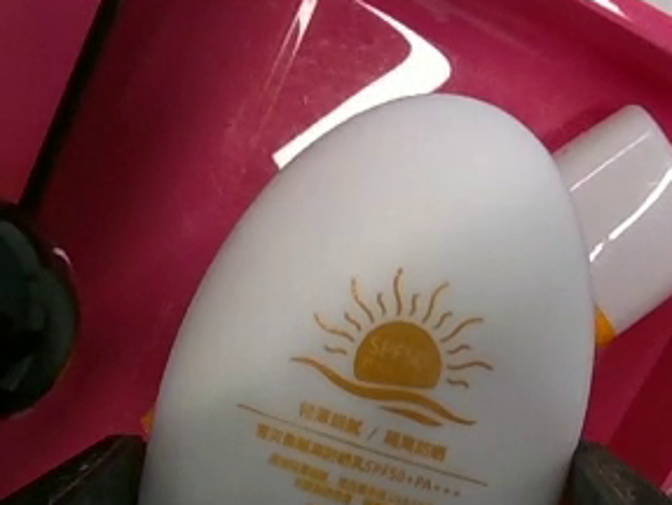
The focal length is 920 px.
[request] Camera distance of the surface at (551, 78)? [millimeters] Leave out the unit.
[reply] 178
[request] Camera distance of the surface at (467, 101)? [millimeters] Leave out the unit.
[reply] 134
[request] Camera distance of the surface at (38, 43)? [millimeters] Leave out the unit.
[reply] 134
[request] Camera distance of the surface at (113, 358)? [millimeters] Leave out the unit.
[reply] 197
